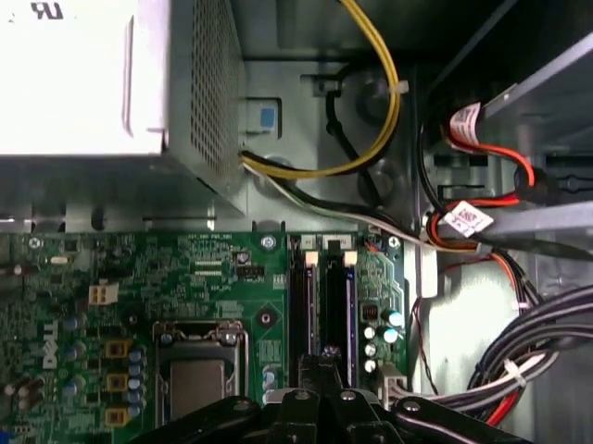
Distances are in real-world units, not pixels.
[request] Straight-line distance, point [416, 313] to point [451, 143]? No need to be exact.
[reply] 10 cm
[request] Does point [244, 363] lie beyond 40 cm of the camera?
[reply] no
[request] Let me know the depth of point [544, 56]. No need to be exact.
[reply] 12 cm
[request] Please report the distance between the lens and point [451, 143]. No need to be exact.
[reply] 17 cm
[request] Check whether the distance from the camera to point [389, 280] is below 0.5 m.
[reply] yes
